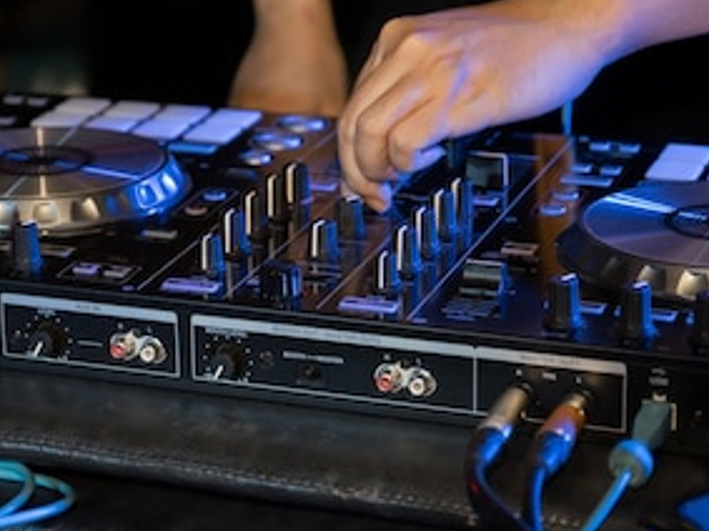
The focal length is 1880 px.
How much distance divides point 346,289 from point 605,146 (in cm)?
36

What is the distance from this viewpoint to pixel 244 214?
1.31 metres

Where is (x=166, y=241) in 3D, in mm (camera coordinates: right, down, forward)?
(-128, -16, 1281)

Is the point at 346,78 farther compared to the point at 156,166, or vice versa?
the point at 346,78

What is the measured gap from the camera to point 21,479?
1.19 metres

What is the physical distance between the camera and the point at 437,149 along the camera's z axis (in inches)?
53.8

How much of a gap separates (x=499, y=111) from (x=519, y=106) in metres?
0.02

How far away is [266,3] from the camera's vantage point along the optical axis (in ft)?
6.50

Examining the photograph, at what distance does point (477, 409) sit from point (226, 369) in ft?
0.52

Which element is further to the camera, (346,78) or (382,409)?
(346,78)

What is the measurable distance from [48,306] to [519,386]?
312 mm

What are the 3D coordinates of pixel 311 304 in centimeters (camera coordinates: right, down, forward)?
(-3, 2, 116)

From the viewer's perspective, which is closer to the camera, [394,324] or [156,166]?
[394,324]

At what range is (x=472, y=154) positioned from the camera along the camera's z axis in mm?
1423

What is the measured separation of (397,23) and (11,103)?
454 mm

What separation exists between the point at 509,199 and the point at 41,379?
14.4 inches

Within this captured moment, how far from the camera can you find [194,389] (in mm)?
1190

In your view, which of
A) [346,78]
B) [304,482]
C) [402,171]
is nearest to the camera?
[304,482]

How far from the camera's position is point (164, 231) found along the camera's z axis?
1299mm

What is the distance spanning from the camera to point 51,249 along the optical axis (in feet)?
4.16

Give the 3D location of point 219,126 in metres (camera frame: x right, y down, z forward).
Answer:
(-0.11, -0.12, 1.55)

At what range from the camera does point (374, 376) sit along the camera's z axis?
1.15 meters

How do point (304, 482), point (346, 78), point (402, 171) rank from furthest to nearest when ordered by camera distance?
point (346, 78)
point (402, 171)
point (304, 482)
